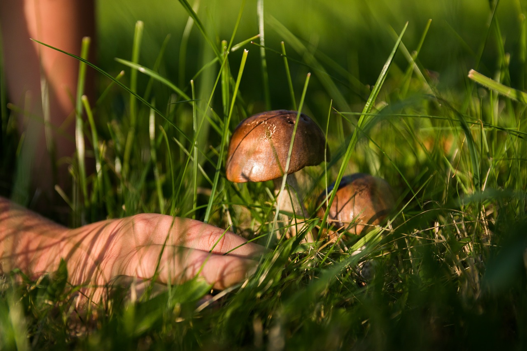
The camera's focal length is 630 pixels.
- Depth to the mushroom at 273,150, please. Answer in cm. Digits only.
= 32.3
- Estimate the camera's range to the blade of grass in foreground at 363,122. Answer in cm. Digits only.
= 32.6
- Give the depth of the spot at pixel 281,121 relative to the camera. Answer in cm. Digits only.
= 33.0
